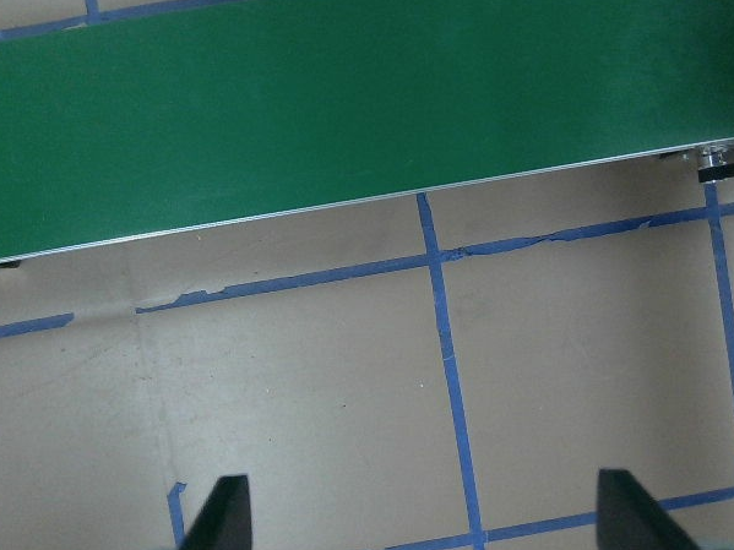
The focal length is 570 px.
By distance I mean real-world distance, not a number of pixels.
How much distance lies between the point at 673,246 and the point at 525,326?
14.3 cm

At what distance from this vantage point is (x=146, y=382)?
47.9 centimetres

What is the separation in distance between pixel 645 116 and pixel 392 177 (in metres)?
0.186

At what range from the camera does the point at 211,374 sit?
478mm

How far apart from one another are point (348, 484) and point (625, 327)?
10.65 inches

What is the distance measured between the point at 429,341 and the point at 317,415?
0.113m

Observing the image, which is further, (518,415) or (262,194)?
(518,415)

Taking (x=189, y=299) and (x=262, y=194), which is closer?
(x=262, y=194)

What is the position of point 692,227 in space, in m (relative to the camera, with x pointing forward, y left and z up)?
(0.473, -0.276, 0.040)

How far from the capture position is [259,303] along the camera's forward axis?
476mm

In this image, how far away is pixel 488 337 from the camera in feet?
1.563

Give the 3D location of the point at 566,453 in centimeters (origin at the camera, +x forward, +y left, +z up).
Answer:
(47.9, -17.1, -15.3)

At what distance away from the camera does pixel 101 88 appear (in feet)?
1.329

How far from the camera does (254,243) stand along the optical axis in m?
0.475

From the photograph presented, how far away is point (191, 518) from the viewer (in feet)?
1.582

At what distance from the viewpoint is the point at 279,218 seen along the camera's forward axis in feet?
1.556

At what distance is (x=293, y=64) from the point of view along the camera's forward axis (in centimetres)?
40.3

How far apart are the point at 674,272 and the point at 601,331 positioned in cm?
8.0

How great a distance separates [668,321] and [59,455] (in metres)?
0.527

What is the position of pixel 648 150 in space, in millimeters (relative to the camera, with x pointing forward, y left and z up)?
(403, -203, 90)

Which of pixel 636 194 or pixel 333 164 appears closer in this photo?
pixel 333 164
